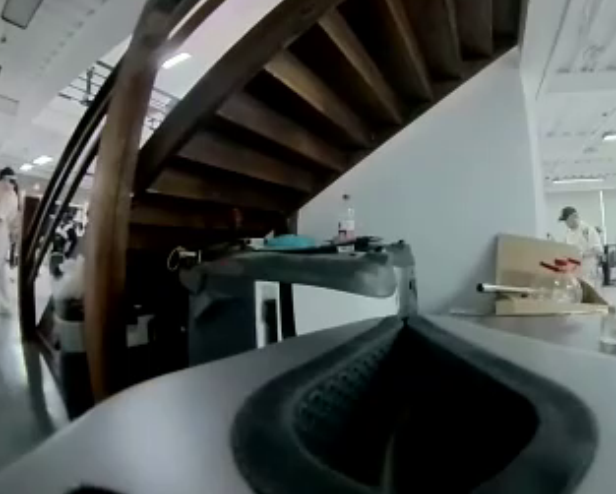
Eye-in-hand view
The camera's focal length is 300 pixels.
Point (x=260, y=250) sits 4 ft from the camera.
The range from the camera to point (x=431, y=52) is 4 ft.
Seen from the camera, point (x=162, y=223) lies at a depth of 6 ft.
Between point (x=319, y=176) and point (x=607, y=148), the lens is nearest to point (x=319, y=176).
